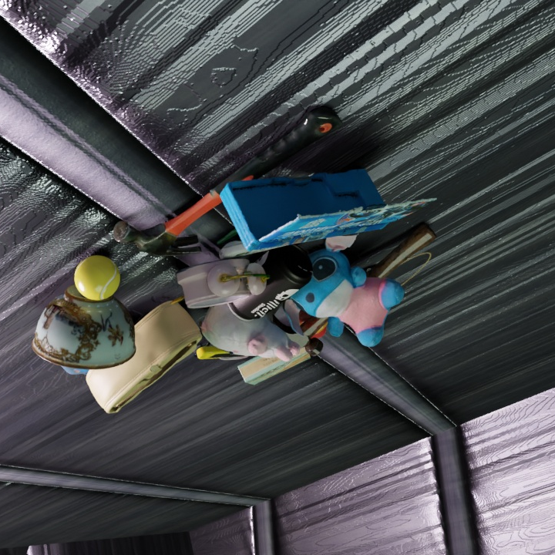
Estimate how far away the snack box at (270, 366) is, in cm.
149.5
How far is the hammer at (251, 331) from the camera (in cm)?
137.6
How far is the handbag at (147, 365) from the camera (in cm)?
126.0
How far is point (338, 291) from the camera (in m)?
1.149
